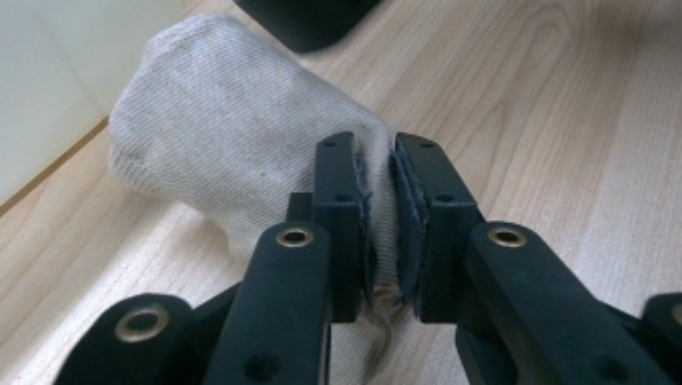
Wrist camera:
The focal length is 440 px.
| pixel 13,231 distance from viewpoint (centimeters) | 13.3 |
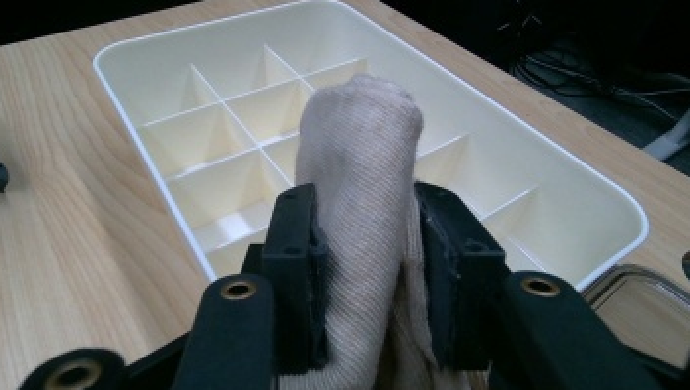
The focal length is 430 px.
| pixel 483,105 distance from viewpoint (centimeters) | 27.2 |
